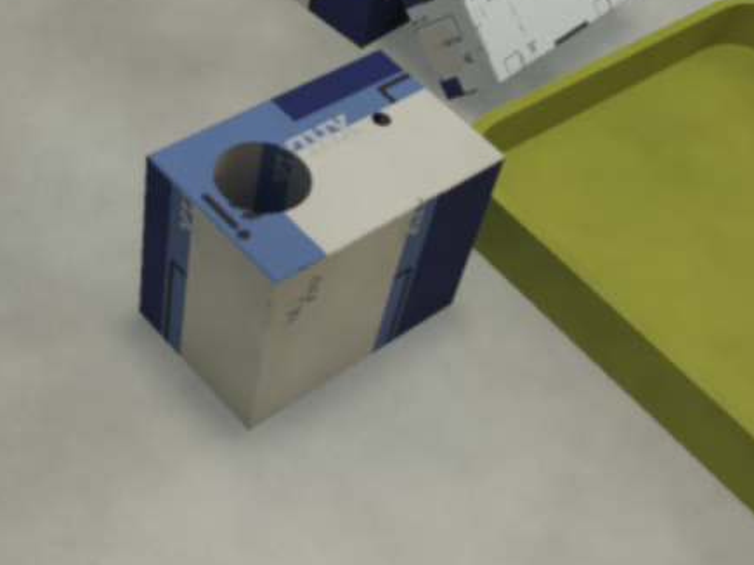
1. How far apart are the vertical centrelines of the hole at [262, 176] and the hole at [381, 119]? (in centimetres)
4.0
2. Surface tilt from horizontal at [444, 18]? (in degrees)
90
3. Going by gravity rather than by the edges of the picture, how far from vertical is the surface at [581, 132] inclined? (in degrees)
90
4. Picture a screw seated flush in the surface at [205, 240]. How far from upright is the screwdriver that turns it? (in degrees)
90
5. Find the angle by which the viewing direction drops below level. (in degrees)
48
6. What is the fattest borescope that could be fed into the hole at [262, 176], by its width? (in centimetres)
2.5
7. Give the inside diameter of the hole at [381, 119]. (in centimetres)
0.6
